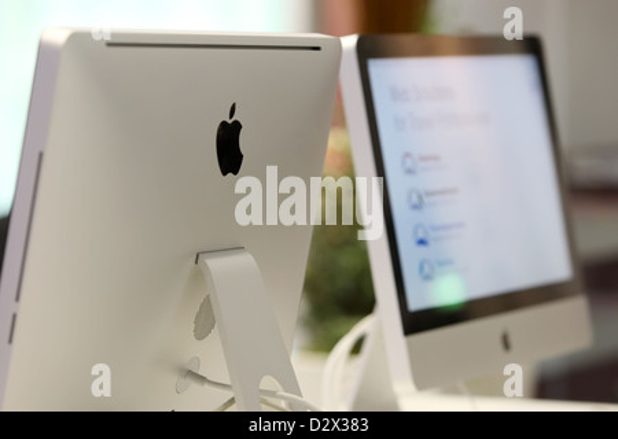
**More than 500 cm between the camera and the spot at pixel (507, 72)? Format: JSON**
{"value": false}

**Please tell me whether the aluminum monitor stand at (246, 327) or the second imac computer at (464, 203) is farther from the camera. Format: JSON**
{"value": "second imac computer"}

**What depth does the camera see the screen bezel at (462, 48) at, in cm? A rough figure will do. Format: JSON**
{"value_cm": 196}

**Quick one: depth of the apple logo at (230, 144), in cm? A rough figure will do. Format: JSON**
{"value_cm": 150}

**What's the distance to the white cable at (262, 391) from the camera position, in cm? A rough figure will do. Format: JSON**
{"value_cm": 148}

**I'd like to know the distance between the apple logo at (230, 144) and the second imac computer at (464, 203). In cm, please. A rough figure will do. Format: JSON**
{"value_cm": 48}

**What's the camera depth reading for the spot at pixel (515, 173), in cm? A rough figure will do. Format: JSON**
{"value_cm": 202}

